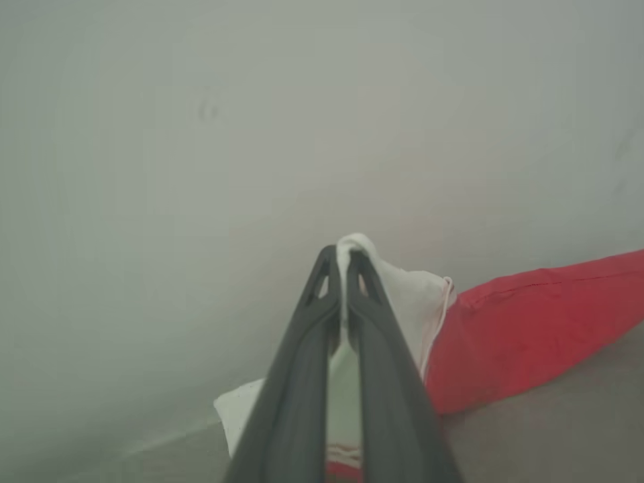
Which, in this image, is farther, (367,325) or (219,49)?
(219,49)

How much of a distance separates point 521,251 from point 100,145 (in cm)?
62.6

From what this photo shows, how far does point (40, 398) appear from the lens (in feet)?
1.521

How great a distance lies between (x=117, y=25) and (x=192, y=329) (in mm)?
360

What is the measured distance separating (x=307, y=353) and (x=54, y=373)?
0.536 m

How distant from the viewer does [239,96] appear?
371 millimetres

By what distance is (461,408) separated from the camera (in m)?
0.271

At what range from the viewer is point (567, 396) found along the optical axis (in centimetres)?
26.0

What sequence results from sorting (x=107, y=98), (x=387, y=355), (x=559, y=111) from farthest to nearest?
(x=559, y=111)
(x=107, y=98)
(x=387, y=355)

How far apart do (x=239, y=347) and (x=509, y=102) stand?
0.525 meters

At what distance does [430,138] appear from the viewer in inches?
17.02

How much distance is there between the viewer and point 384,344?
0.230 feet

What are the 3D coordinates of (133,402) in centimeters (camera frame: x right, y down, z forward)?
(-26.7, 22.8, 49.4)

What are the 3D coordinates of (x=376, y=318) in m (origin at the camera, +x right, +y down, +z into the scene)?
(0.013, 0.018, 0.077)

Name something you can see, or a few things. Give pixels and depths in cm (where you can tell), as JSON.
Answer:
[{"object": "white sleeve", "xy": [411, 294]}, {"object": "pale wall", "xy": [196, 134], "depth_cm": 37.7}]

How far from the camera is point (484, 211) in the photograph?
19.53 inches

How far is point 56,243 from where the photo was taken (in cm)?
39.2

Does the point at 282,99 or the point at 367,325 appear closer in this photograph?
the point at 367,325
